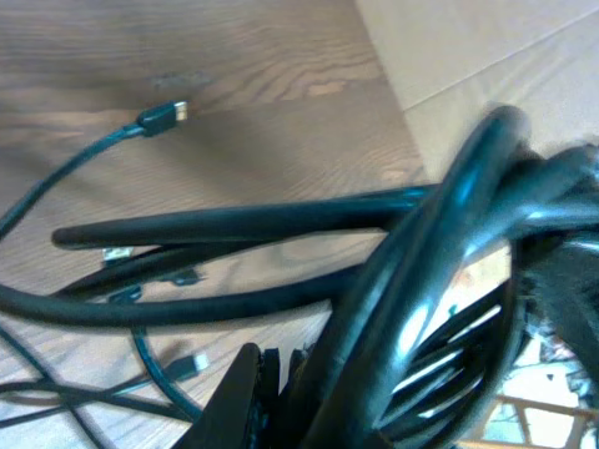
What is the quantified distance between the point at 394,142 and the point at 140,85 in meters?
0.520

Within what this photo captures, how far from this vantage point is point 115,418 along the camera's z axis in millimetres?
346

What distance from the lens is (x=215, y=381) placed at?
16.53 inches

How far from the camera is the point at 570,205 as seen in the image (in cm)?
8.8

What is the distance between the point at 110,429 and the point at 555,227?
0.377 m

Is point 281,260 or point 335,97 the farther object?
point 335,97

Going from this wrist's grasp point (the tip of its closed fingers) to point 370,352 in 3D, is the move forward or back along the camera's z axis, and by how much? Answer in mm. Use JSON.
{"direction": "back", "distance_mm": 29}

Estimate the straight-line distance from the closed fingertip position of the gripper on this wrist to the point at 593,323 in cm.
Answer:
8.3

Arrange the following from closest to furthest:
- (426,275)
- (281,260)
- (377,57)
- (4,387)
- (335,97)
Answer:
(426,275) < (4,387) < (281,260) < (335,97) < (377,57)

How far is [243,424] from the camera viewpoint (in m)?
0.063

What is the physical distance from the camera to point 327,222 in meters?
0.086

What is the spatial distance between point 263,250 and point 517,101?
56.1 centimetres

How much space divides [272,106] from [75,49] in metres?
0.265

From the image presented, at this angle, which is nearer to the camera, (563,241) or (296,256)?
(563,241)

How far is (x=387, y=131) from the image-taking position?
80.5cm

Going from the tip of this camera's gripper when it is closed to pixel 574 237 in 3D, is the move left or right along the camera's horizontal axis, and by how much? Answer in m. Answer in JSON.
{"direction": "right", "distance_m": 0.065}

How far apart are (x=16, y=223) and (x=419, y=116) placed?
0.753 metres

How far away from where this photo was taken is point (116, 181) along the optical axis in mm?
399

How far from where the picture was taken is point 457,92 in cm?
79.9

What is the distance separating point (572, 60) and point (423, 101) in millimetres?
255

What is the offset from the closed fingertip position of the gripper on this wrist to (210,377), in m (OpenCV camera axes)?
(-0.089, 0.125, 0.322)

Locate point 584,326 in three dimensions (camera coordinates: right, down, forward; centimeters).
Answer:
(7.5, 2.7, 10.8)

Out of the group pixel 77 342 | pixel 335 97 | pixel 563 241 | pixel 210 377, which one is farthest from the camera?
pixel 335 97

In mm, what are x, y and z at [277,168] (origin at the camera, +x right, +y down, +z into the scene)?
(-31, -77, 564)

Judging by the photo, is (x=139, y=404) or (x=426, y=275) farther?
(x=139, y=404)

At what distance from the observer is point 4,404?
295 mm

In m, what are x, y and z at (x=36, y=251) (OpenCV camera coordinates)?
(-0.224, 0.023, 0.335)
